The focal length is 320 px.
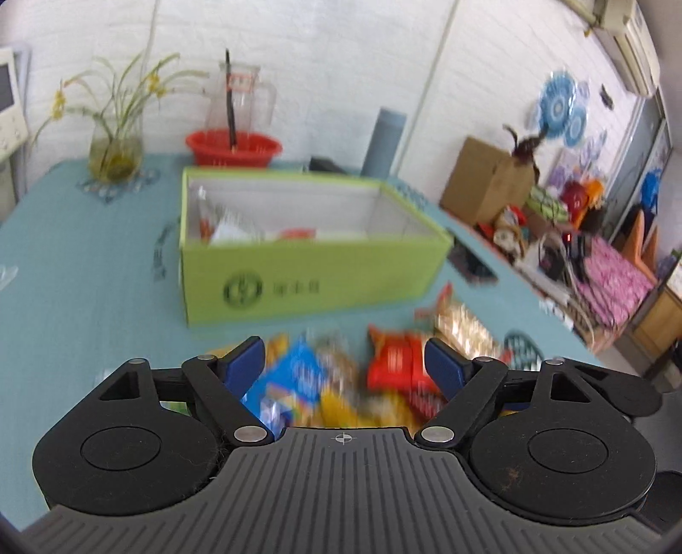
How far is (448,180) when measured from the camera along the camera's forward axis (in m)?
0.96

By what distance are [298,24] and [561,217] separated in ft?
3.58

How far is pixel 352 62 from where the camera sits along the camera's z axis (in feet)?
2.00

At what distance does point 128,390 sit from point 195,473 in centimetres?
5.0

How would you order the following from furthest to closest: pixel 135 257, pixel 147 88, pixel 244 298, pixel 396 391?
1. pixel 147 88
2. pixel 135 257
3. pixel 244 298
4. pixel 396 391

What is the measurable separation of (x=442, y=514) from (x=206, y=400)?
0.201 ft

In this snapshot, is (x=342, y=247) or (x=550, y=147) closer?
(x=342, y=247)

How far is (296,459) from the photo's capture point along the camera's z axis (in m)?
0.05

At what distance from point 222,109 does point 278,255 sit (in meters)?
0.42

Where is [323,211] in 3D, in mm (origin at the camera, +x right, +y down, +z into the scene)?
(-34, -79, 435)

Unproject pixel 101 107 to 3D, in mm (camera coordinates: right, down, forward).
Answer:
(-491, -322, 426)

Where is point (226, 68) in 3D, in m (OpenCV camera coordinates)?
(-0.216, -0.358, 0.456)

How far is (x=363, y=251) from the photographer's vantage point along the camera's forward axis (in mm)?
292

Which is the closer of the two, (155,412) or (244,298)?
(155,412)

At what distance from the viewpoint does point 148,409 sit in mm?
62

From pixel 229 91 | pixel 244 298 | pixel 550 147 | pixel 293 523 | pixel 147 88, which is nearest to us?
pixel 293 523

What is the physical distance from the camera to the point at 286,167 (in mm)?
662

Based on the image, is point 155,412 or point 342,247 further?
point 342,247

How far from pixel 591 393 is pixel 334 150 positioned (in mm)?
762

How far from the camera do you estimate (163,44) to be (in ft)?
1.38

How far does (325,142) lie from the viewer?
71.9 centimetres

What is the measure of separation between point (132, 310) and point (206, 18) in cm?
55.6

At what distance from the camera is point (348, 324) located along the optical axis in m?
0.32
